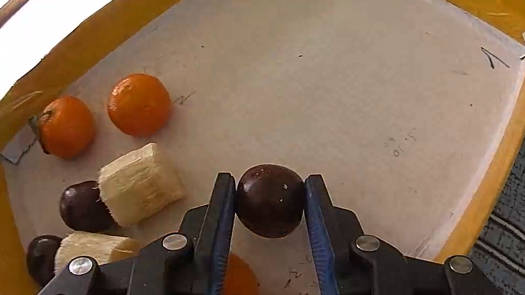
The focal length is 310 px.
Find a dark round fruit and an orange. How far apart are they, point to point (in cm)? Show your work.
Dark round fruit: at (271, 190), depth ≈ 11.1 cm
Orange: at (141, 105), depth ≈ 15.2 cm
Difference in the image plane ≈ 7.2 cm
Depth difference = 15.2 - 11.1 = 4.1 cm
Total distance = sqrt(difference in the image plane^2 + depth difference^2) = sqrt(7.2^2 + 4.1^2) = 8.3 cm
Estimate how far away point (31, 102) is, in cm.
16.8
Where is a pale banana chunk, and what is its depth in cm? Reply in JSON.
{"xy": [138, 183], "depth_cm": 12.5}
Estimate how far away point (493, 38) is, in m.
0.169
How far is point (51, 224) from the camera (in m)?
0.141
